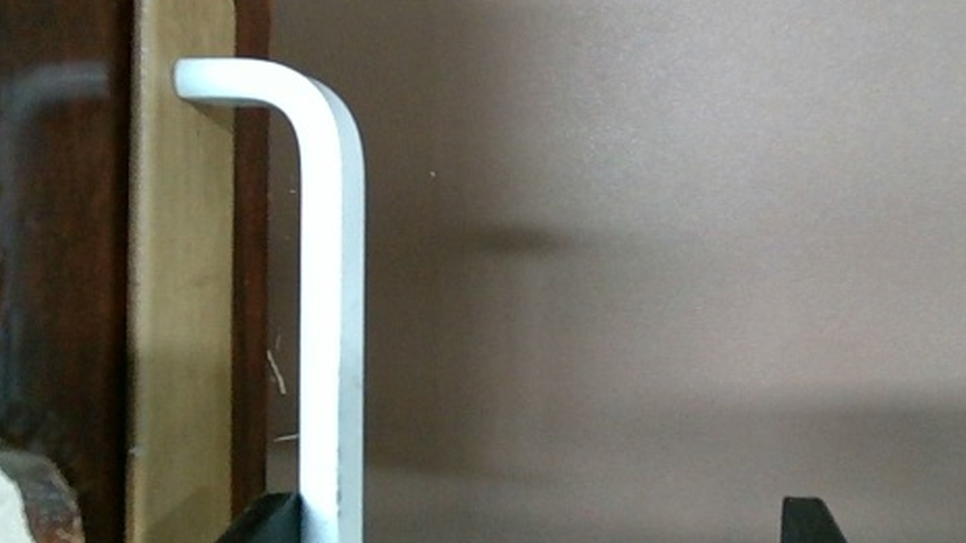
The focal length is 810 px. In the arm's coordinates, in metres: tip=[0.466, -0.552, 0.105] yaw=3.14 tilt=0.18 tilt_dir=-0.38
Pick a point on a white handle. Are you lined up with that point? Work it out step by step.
White handle: pixel (206, 79)
Where the gripper would land: (622, 383)
Gap right in the picture: about -0.059 m
Gap up in the picture: about 0.088 m
Picture right, in the arm's axes = (cos(yaw), sin(yaw)) = (cos(3.14), sin(3.14)) = (-1.000, 0.002)
Picture up, in the arm's axes = (-sin(yaw), cos(yaw)) = (-0.002, -1.000)
Move = gap right * picture right + gap up * picture up = -0.059 * (-1.000, 0.002) + 0.088 * (-0.002, -1.000) = (0.059, -0.088) m
Target = tip + move = (0.466, -0.552) + (0.059, -0.088) = (0.525, -0.640) m
Length of the move = sqrt(0.059^2 + (-0.088)^2) = 0.106 m
Lined up (within 0.02 m)? 0.106 >= 0.02, so no
